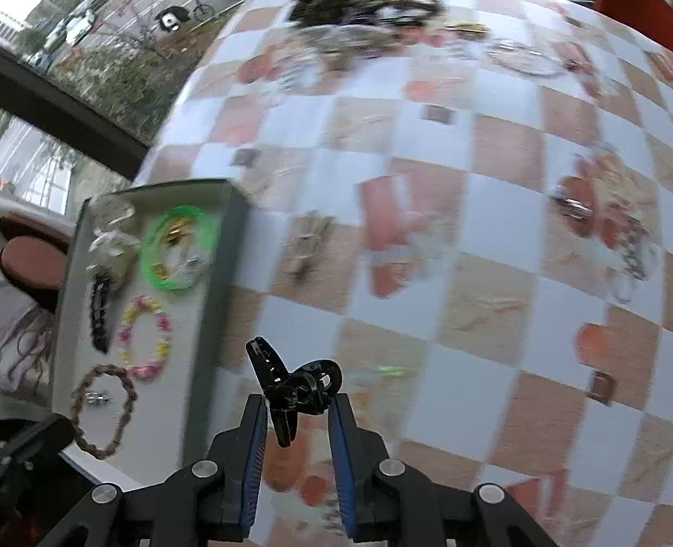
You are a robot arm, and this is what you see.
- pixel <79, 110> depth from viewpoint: 50cm
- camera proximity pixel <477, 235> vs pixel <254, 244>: pixel <477, 235>
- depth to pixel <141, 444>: 24cm
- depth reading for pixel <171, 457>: 23cm
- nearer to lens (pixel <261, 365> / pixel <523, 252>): pixel <261, 365>
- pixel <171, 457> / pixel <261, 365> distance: 20cm
